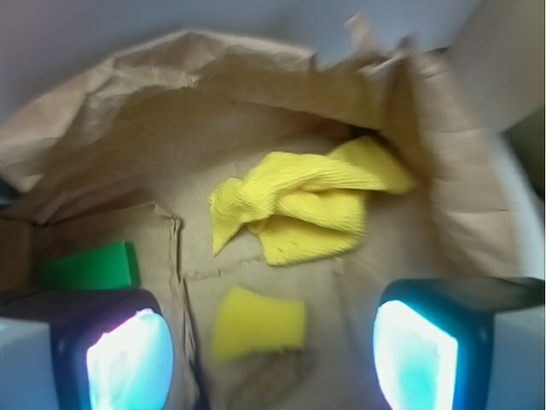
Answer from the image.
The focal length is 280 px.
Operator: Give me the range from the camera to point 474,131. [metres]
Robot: 0.100 m
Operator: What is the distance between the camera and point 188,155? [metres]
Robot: 0.203 m
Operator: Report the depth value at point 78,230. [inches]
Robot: 8.0 in
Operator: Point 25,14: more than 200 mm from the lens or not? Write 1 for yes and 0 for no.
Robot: 0
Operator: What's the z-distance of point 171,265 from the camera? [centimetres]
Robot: 19.6 cm
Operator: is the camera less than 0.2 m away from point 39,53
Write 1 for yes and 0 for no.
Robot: 1
